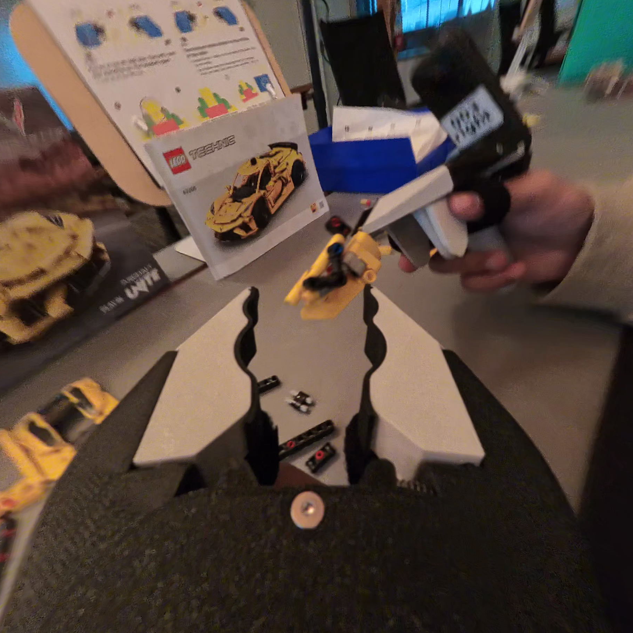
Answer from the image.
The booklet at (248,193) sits 0.427m from the camera.
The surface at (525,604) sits 0.040m from the camera.
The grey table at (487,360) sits 0.242m from the camera.
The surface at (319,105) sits 0.733m from the camera.
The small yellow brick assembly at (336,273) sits 0.151m from the camera.
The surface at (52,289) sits 0.344m from the camera.
